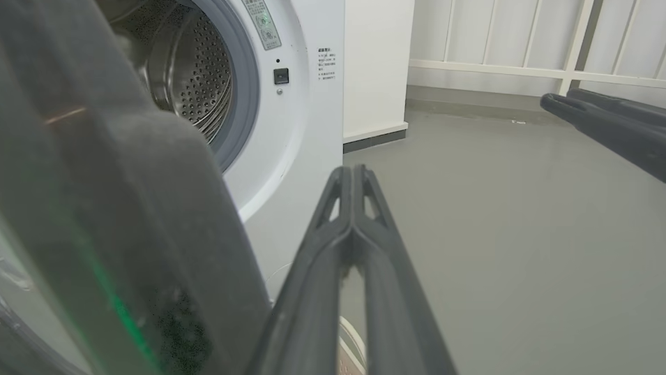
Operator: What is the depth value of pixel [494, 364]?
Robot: 24.4 in.
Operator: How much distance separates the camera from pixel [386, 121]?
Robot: 55.8 in.
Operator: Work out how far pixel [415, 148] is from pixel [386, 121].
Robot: 7.1 in.
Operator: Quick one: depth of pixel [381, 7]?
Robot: 45.7 in.
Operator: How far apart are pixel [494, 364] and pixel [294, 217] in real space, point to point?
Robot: 17.5 in.
